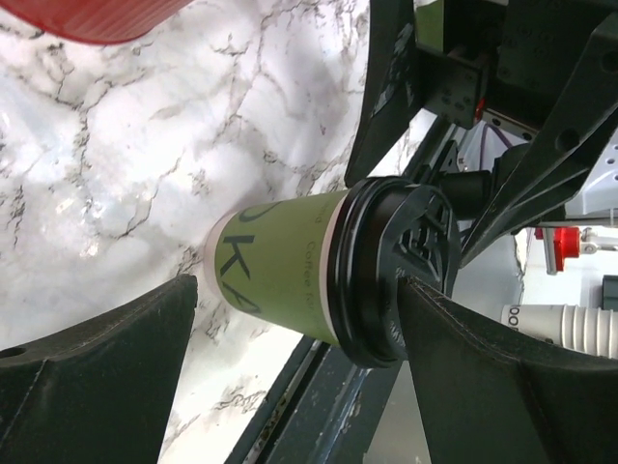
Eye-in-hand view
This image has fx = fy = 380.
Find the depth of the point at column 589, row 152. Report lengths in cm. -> 18.0 centimeters
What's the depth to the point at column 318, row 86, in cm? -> 30.4 centimeters
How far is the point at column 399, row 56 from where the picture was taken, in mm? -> 210 millimeters
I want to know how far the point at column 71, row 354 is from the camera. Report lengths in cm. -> 7.4 centimeters
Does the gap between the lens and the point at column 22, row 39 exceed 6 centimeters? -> yes
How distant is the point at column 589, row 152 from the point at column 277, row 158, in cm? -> 18.2 centimeters
